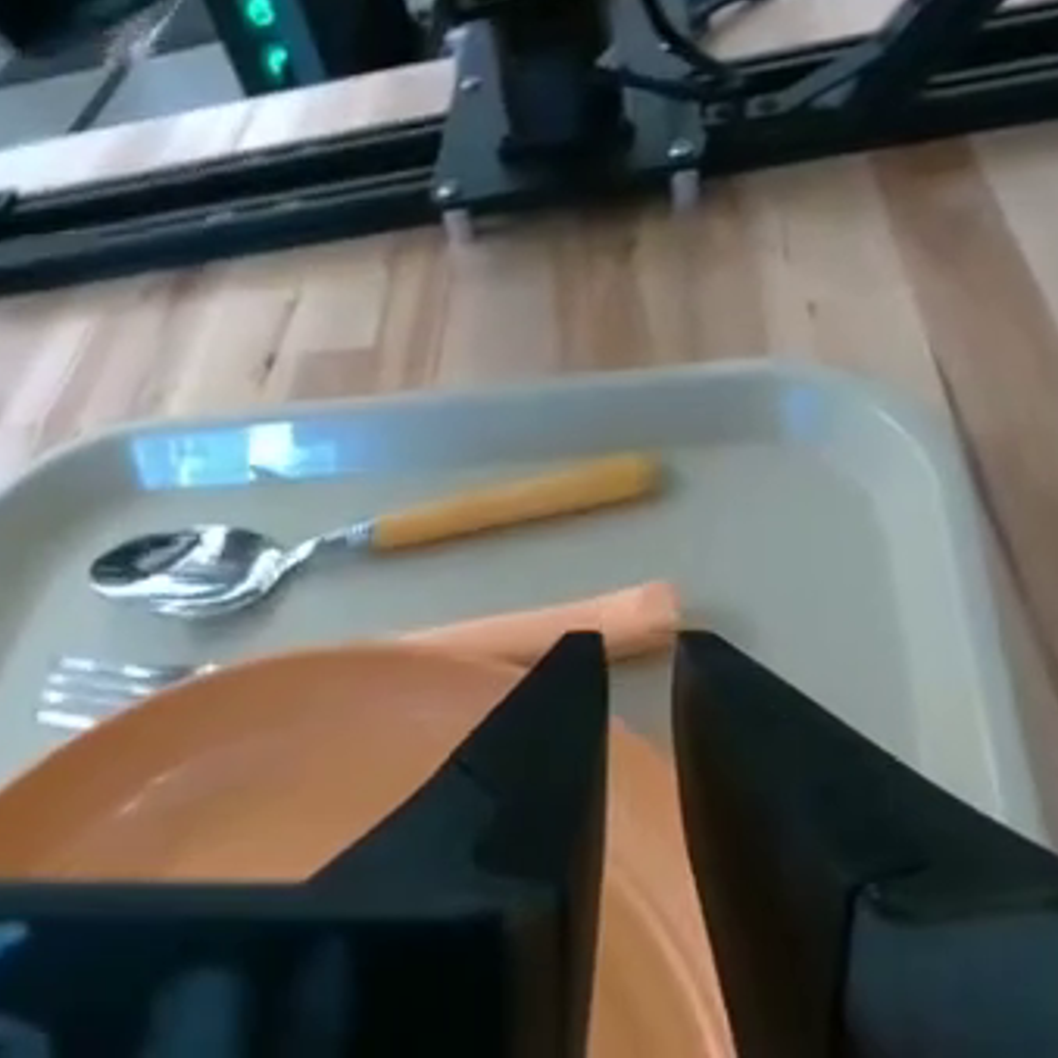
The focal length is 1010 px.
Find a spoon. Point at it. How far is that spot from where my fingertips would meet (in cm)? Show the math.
Where the fingertips would meet: pixel (650, 681), depth ≈ 11.0 cm
Spoon: pixel (191, 572), depth ≈ 35.2 cm
Forward = object depth - fingertip depth = 35.2 - 11.0 = 24.2 cm
Right of the fingertips ≈ -13.7 cm
Down from the fingertips ≈ 0.5 cm
Straight-line distance = sqrt(forward^2 + right^2 + down^2) = sqrt(24.2^2 + (-13.7)^2 + 0.5^2) = 27.8 cm
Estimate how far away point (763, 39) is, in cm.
54.1
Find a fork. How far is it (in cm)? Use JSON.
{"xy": [95, 688], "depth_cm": 33.6}
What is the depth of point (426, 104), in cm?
57.6
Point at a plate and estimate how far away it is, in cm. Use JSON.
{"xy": [220, 791], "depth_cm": 28.6}
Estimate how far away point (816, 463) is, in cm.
33.7
